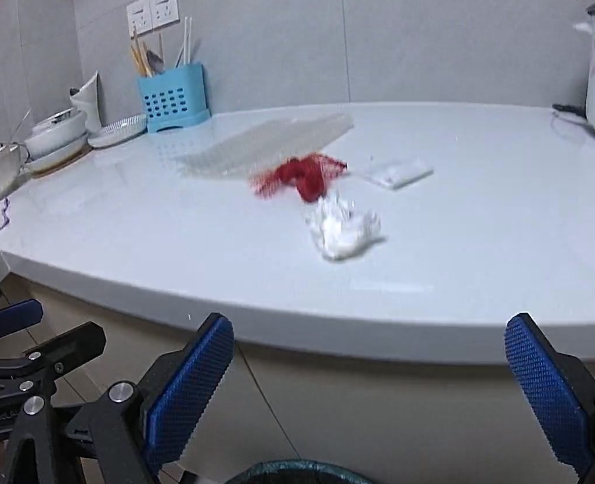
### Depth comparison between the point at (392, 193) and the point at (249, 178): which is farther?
The point at (249, 178).

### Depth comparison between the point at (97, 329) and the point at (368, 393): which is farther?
The point at (368, 393).

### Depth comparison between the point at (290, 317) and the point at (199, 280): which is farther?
The point at (199, 280).

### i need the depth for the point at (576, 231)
22.2 cm.

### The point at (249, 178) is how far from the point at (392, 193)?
17.3 cm.

